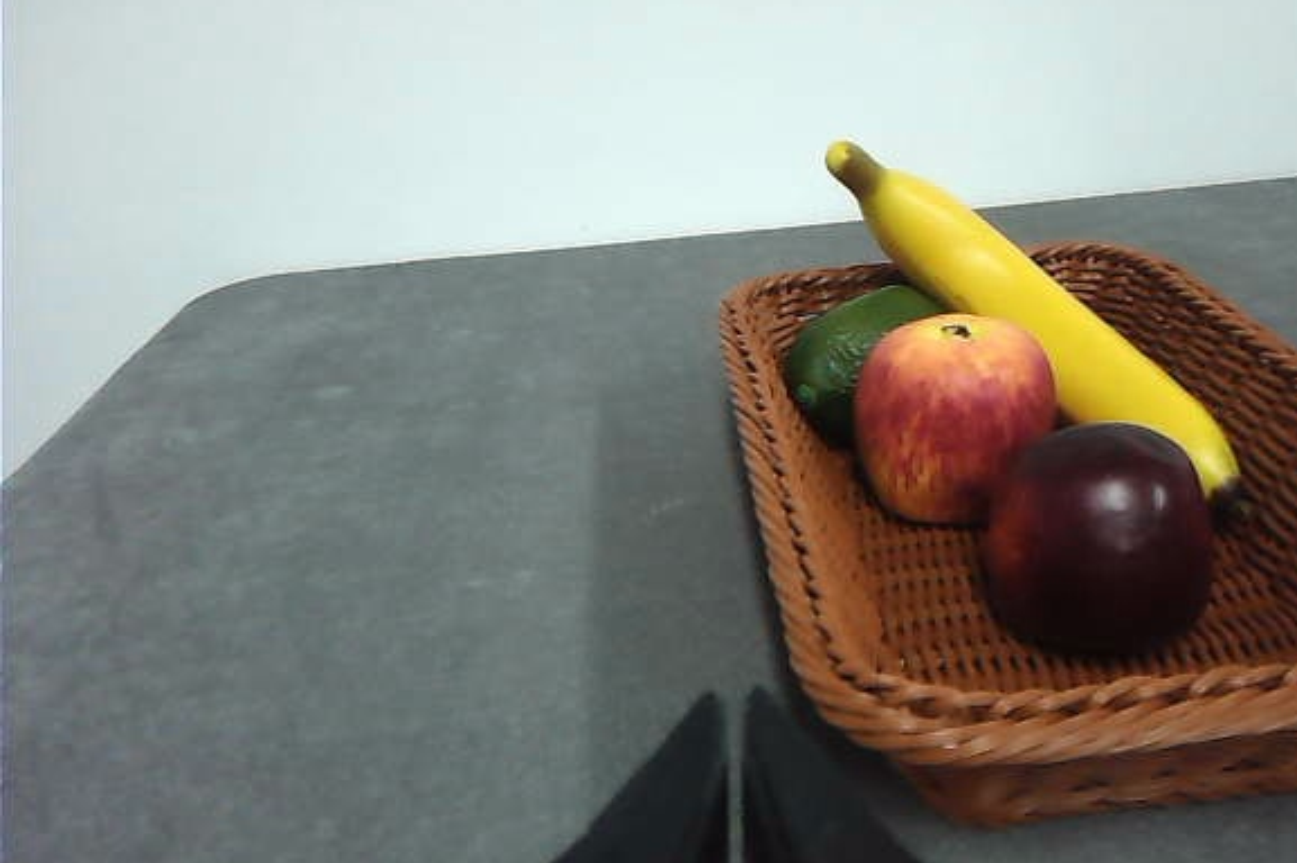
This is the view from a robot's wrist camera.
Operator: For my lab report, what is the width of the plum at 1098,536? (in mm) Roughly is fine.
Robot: around 61 mm
